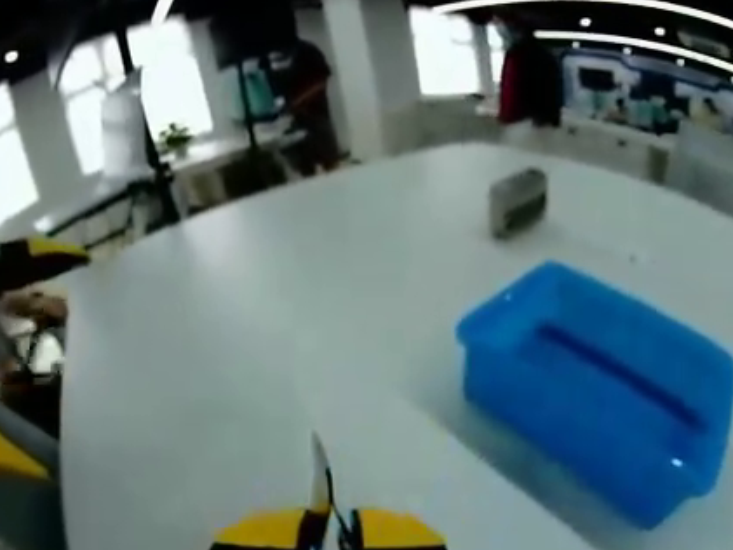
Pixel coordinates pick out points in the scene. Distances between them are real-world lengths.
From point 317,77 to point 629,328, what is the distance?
2488 mm

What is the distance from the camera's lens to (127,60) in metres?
0.648

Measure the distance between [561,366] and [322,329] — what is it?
19.4 centimetres

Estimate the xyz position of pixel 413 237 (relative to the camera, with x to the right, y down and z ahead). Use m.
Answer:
(0.059, -0.047, 0.461)

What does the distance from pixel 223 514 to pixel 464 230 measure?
16.36 inches

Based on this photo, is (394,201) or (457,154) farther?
(457,154)

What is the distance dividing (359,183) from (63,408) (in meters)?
0.636

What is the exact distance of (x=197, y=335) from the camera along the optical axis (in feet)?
1.051

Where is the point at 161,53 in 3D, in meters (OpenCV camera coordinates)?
(-2.223, -2.679, 3.214)

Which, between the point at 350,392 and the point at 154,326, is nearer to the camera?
the point at 350,392

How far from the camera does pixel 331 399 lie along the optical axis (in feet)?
0.773

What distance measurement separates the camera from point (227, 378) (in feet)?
0.859

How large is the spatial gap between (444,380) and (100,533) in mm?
251

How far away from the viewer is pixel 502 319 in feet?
0.761

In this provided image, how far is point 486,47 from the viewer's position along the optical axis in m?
5.003

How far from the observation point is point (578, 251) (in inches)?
15.63

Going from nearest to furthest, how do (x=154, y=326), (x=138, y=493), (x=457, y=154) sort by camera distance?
1. (x=138, y=493)
2. (x=154, y=326)
3. (x=457, y=154)

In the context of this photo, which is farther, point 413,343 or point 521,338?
point 413,343

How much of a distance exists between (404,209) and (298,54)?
6.963ft

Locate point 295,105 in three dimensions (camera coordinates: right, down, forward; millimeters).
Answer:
(-436, -1132, 2223)

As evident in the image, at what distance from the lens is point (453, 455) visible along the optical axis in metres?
0.188

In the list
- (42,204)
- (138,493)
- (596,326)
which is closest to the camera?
(138,493)

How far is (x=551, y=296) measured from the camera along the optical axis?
0.261 metres
